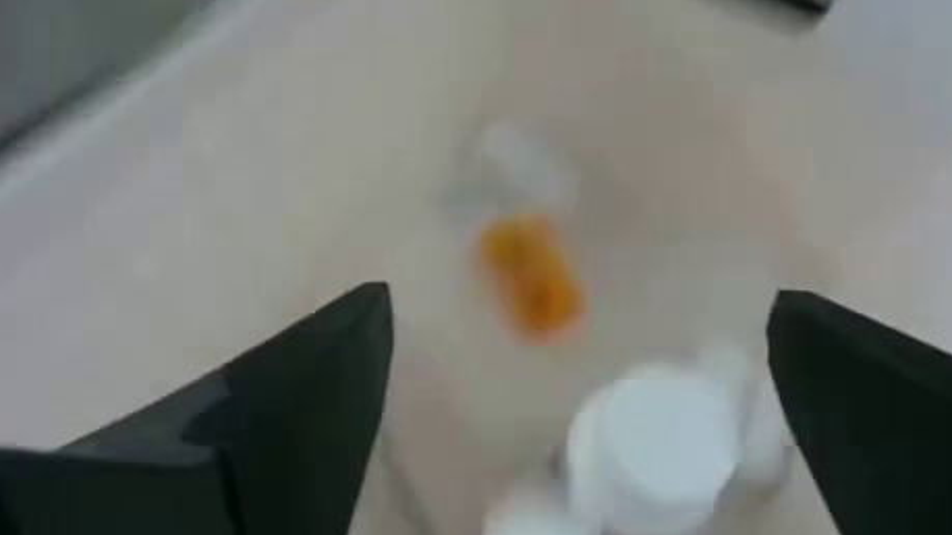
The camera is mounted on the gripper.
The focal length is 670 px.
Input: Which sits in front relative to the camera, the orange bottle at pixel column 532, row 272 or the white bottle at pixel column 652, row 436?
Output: the white bottle
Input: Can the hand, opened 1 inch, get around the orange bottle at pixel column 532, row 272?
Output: nope
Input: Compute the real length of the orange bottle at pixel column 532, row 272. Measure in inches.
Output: 3.2 inches
